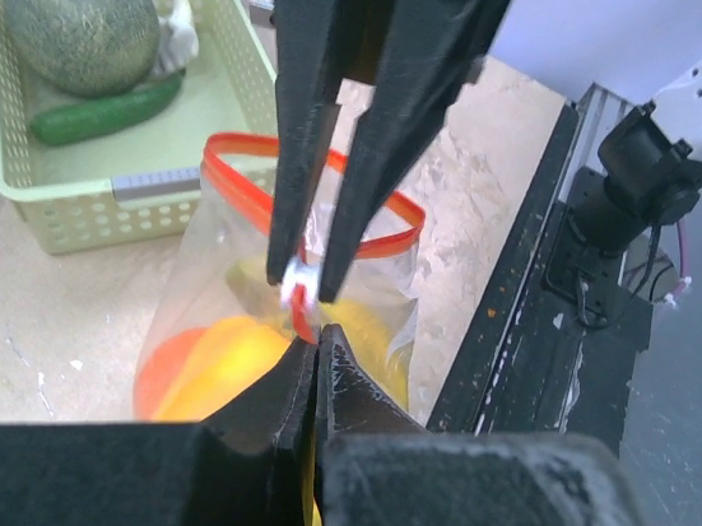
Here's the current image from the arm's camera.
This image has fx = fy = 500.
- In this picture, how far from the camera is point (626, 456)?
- 39.1 cm
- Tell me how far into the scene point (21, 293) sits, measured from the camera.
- 35.0 cm
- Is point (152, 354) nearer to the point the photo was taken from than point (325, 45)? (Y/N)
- N
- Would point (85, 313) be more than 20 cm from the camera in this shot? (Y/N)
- Y
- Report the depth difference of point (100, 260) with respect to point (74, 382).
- 5.0 cm
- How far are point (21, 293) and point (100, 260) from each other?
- 5.6 cm
